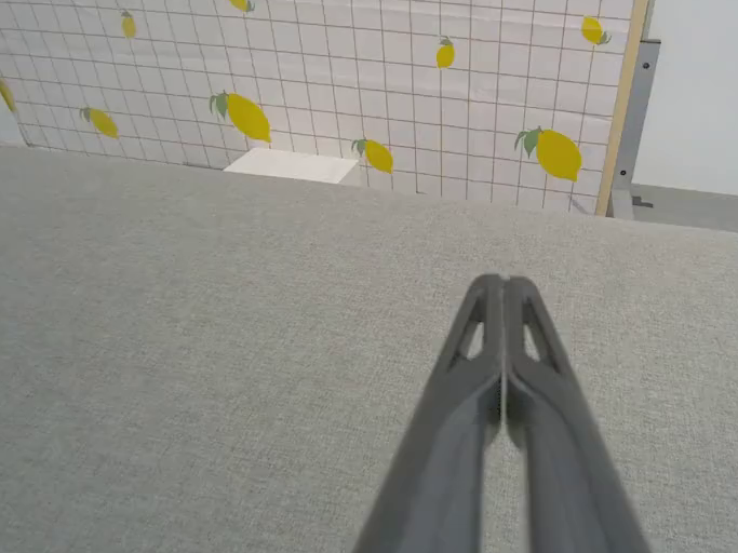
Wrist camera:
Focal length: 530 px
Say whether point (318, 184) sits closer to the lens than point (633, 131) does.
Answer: Yes.
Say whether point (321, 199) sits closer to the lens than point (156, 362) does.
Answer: No.
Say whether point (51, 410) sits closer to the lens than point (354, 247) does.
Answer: Yes.
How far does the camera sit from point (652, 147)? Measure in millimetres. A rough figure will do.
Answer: 964 mm.
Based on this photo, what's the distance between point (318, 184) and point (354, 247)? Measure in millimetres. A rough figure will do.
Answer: 121 mm.
